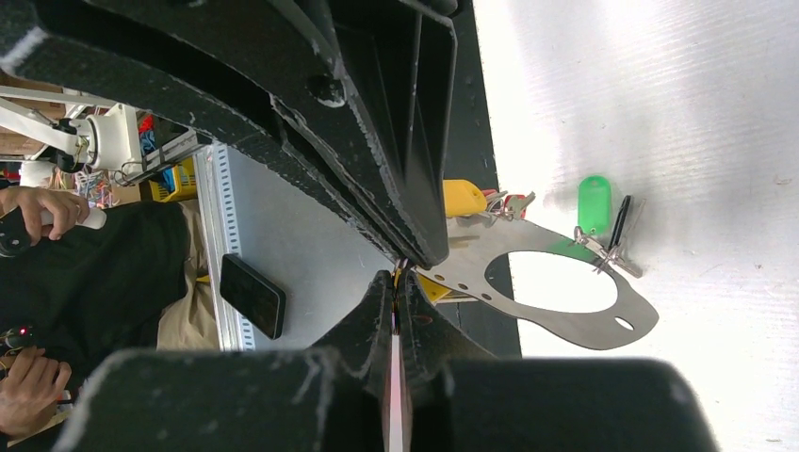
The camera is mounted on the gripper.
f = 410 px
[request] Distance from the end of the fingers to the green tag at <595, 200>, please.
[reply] approximately 8.9 inches
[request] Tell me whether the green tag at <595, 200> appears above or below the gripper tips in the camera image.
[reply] above
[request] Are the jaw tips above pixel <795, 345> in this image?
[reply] yes
